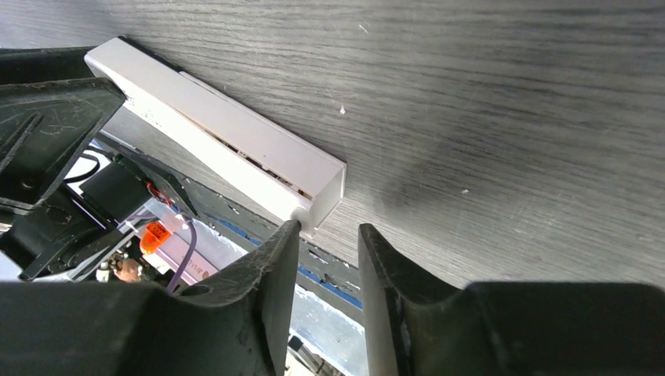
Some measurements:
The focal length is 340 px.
Measured from the camera, the point at (6, 175) is 17.4cm away.
Measured from the camera, the point at (477, 203) is 11.1cm away.
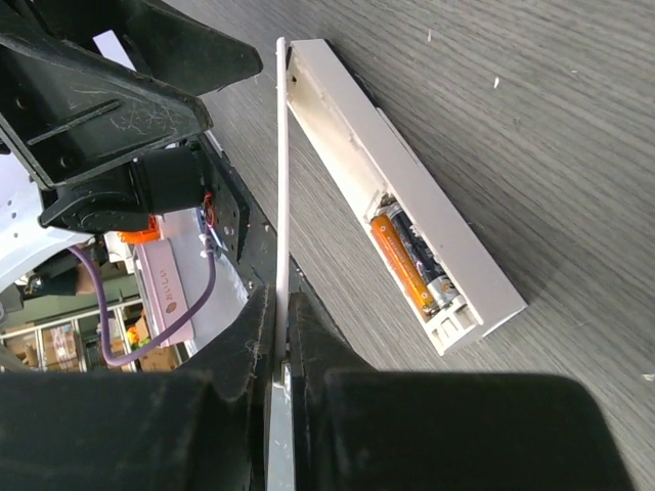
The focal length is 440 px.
Measured from the camera, the point at (503, 41) is 13.9cm away.
Measured from the camera, the point at (69, 178) is 20.1cm away.
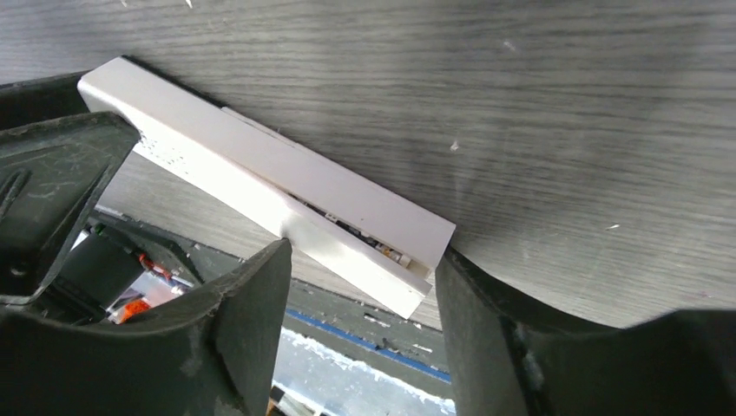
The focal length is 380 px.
Measured from the camera, the point at (685, 51) is 6.9cm away.
Measured from the camera, the point at (421, 67) is 9.7cm away.
